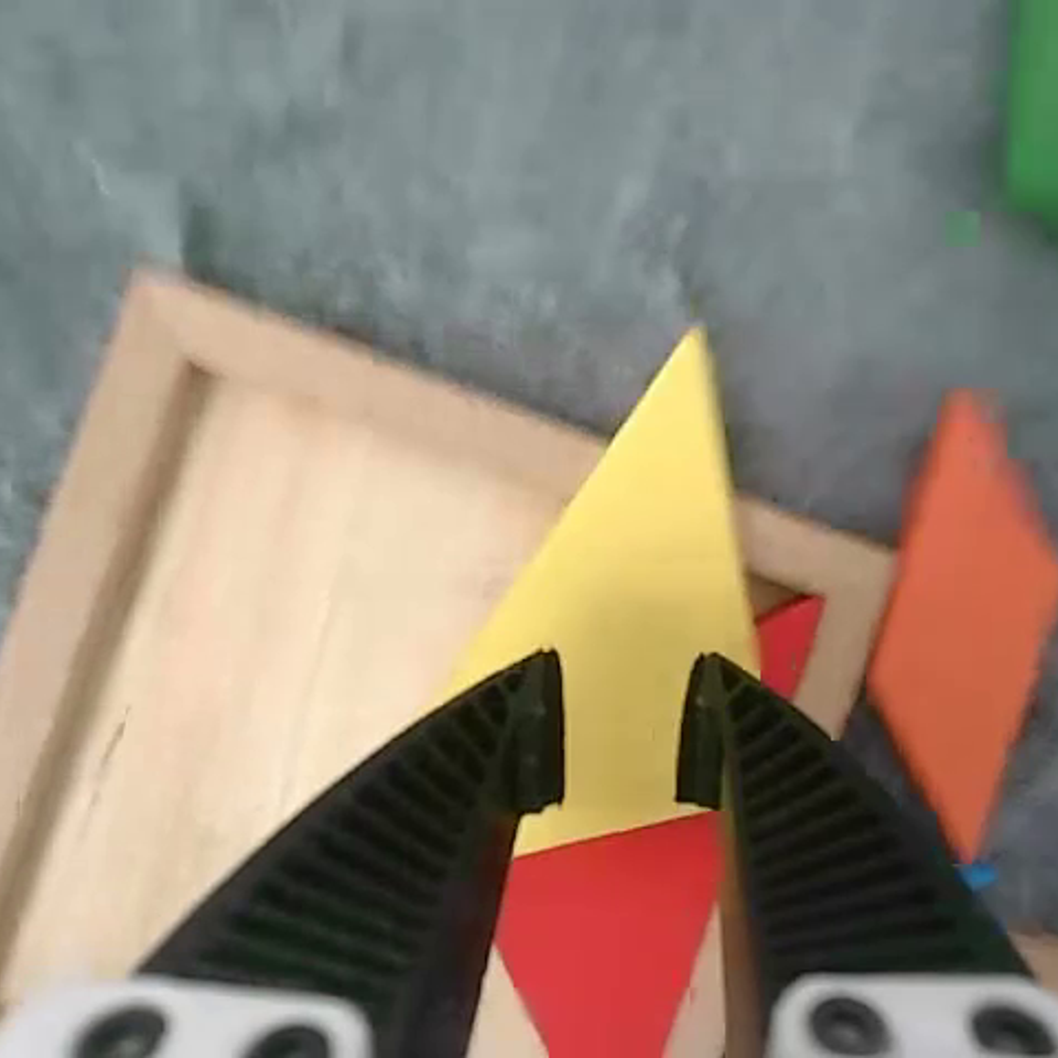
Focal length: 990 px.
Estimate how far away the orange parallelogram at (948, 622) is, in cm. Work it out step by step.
Physical span ≈ 2.7 cm
Opposite edges: (887, 606), (1045, 647)
Span in pixels = √((1045 − 887)² + (647 − 606)²) = 163 px
Depth = focal length × physical span ÷ span in pixels = 990 × 2.7 ÷ 163 = 16.4 cm
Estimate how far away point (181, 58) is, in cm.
14.7
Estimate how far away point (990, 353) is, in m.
0.166
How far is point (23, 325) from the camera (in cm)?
14.7
